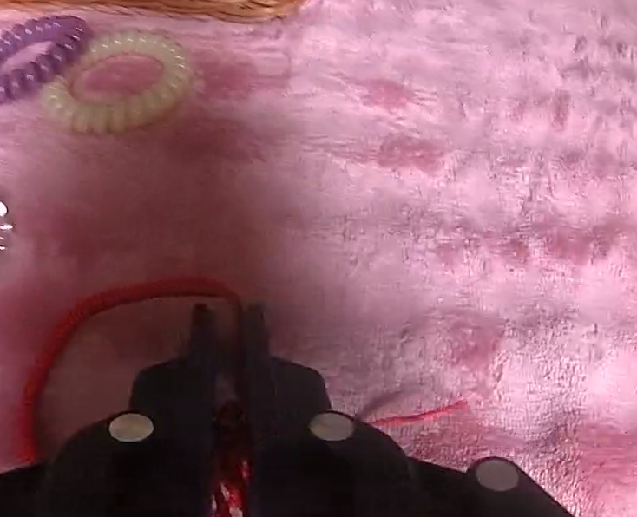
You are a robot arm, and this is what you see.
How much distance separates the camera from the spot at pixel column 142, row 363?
12.2 cm.
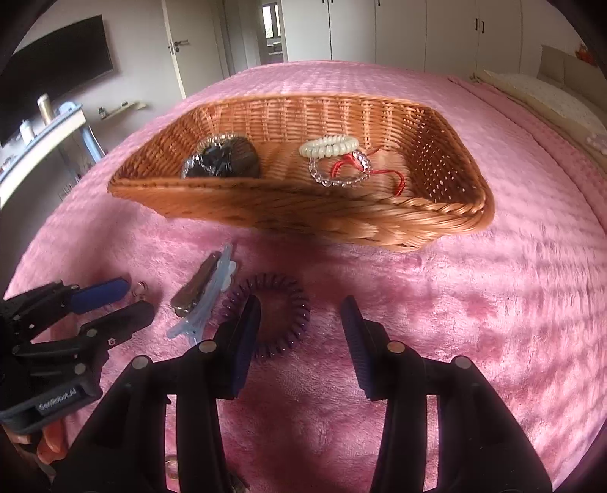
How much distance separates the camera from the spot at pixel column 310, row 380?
10.5 cm.
